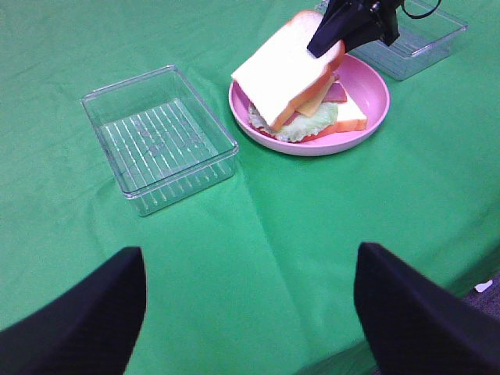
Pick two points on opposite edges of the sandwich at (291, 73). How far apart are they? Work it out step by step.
True size ~ 14.7 cm
Edge pixels: (278, 30), (312, 139)
Apparent size = sqrt((312 - 278)**2 + (139 - 30)**2) = 114 px
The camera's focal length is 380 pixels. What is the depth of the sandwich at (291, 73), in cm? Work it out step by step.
Distance = focal length * true size / apparent size = 380 * 14.7 / 114 = 49.0 cm
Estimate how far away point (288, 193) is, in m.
0.443
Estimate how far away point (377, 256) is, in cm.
10.5
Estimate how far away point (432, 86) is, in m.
0.559
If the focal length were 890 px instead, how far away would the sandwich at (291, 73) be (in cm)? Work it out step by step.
Distance = focal length * true size / apparent size = 890 * 14.7 / 114 = 114.8 cm
